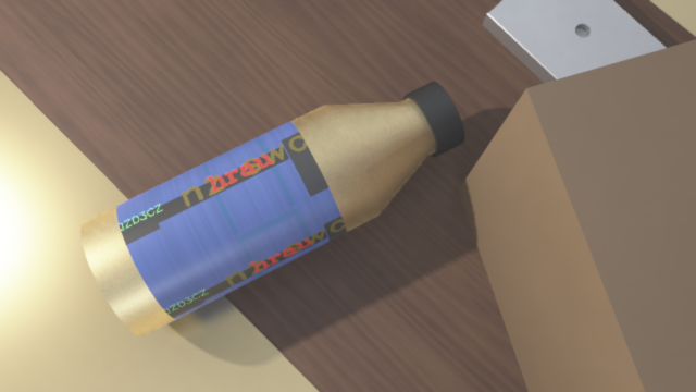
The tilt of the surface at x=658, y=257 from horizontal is 0°.
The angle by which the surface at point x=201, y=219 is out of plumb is 87°.
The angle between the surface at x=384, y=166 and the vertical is 49°.
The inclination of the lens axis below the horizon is 76°.
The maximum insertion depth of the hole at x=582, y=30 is 5 mm.
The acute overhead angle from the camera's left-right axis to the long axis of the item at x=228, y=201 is 27°.
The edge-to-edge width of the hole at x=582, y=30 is 7 mm.
